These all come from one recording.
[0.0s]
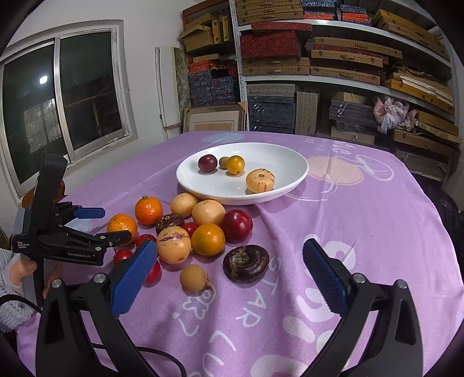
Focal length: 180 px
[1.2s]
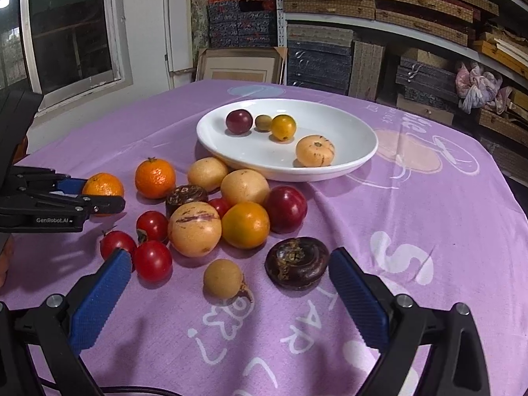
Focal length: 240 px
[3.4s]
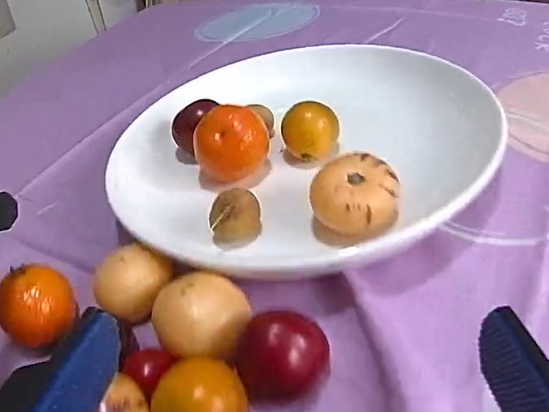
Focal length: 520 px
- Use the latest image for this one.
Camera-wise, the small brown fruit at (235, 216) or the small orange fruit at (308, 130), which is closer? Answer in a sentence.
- I'd say the small brown fruit.
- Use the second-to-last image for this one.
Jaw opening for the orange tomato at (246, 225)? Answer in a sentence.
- It measures about 38 mm.
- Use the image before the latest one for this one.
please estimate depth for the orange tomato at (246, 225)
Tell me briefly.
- Around 180 mm.
